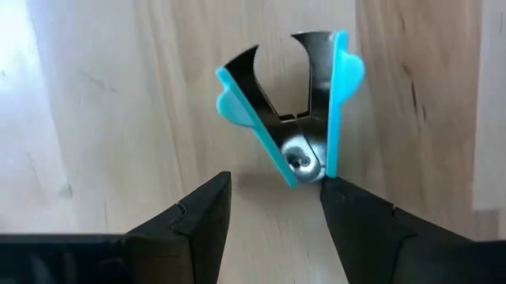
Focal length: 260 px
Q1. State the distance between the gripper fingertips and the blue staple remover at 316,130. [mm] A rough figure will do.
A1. 35 mm

